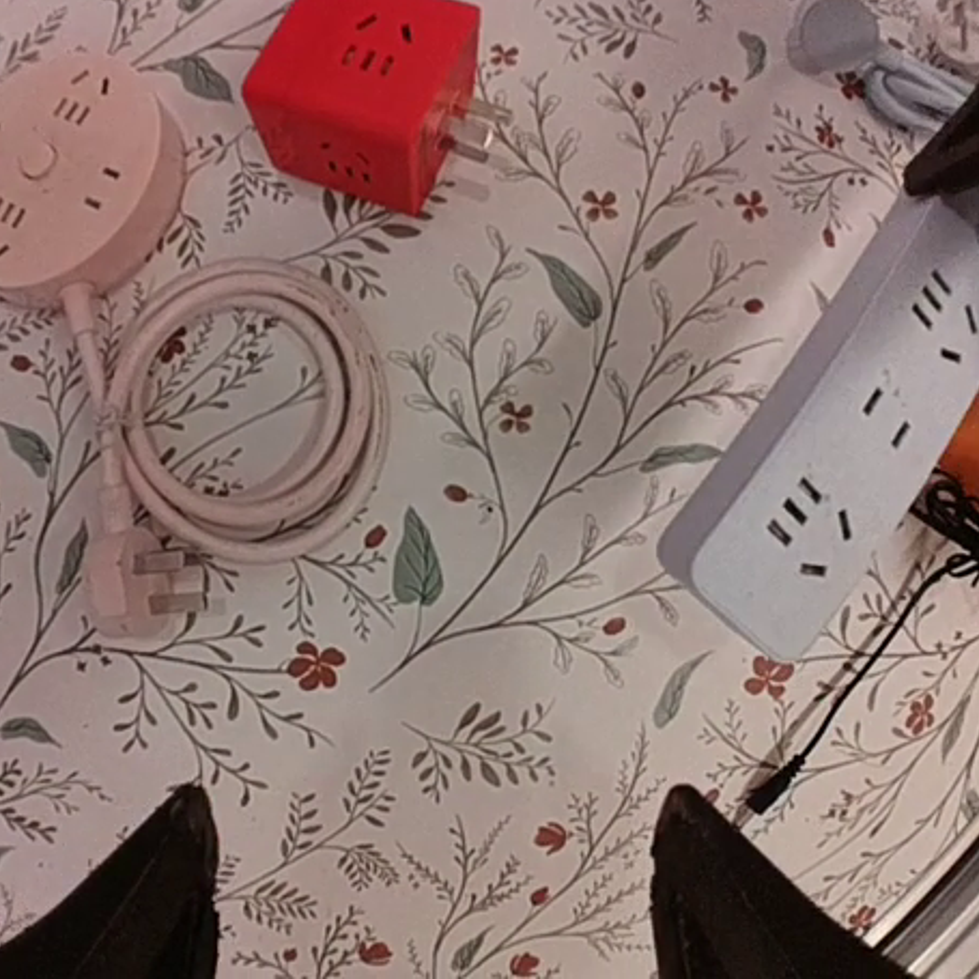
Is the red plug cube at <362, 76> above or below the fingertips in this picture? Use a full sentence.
The red plug cube at <362, 76> appears above the fingertips in the picture.
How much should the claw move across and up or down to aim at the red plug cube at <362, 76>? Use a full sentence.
Before approaching the red plug cube at <362, 76>, the arm must first move 23 millimeters to the left and 105 millimeters up.
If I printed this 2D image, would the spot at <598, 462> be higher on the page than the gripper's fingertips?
Yes.
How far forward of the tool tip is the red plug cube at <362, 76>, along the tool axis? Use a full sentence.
In the pointing direction, the distance still to close between the jaws and the red plug cube at <362, 76> is 168 millimeters.
